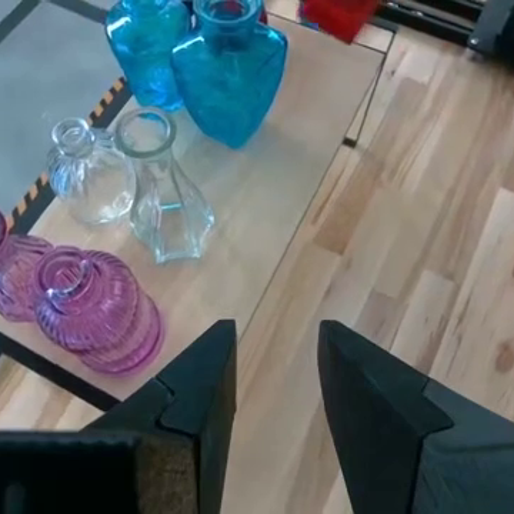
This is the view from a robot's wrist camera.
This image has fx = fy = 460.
Operator: Cropping away the upper part of the picture bit by bit, which of the large teal-blue vase at [230, 54] or the ribbed pink vase at [97, 313] is the last to remain?
(A) the ribbed pink vase (B) the large teal-blue vase
Robot: A
Operator: After mirroring the image left-to-right, would the ribbed pink vase at [97, 313] sit to the left or right of the large teal-blue vase at [230, 54]?
(A) left (B) right
Robot: B
